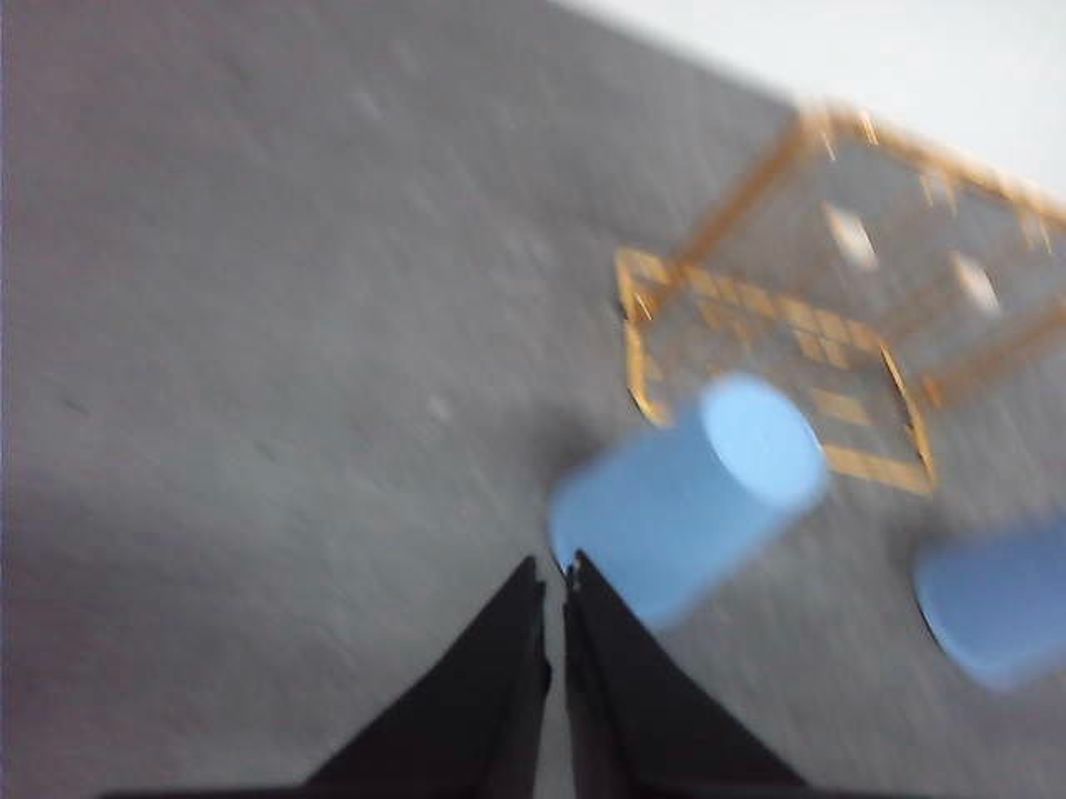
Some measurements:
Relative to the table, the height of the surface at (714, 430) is 0.11 m.
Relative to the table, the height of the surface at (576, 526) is 0.02 m.
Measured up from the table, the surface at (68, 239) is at 0.00 m.
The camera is 0.30 m above the table.
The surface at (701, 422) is 0.11 m above the table.
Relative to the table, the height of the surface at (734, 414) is 0.11 m.
